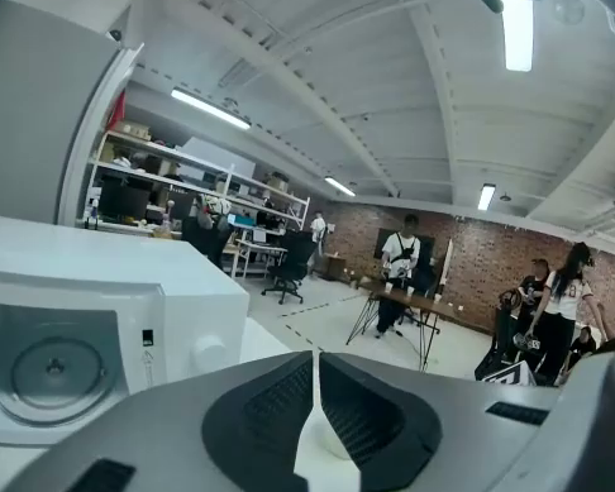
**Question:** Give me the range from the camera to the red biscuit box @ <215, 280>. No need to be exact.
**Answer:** This photo doesn't show any red biscuit box.

**Question:** I want to know how far the desk @ <405, 299> is from the camera. No need to be exact.
**Answer:** Depth: 164 centimeters.

**Question:** The spot at <468, 153> and the spot at <223, 361>: distance? No need to be exact.
**Answer:** Best guess: 331 centimeters.

